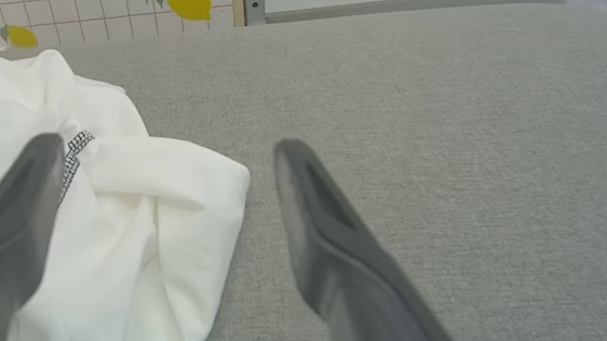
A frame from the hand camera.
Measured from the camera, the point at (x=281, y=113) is 36.1 centimeters away.
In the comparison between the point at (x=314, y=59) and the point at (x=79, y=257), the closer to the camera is the point at (x=79, y=257).
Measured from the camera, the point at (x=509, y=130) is 36.2 centimeters away.
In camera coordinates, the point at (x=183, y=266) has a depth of 23.1 centimeters.
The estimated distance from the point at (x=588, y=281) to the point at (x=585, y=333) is 3.0 centimeters.
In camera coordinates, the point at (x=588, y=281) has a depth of 27.9 centimeters.
